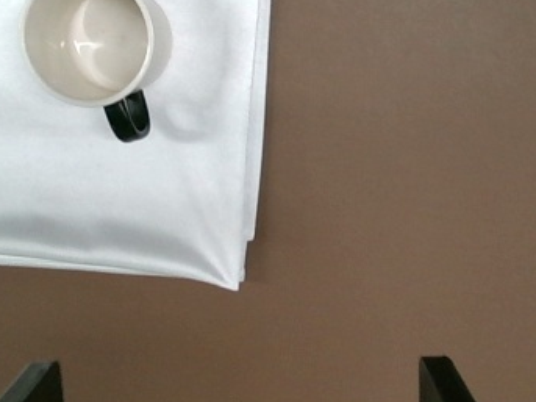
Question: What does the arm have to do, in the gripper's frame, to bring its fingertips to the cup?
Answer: left 139 millimeters, up 109 millimeters and forward 349 millimeters

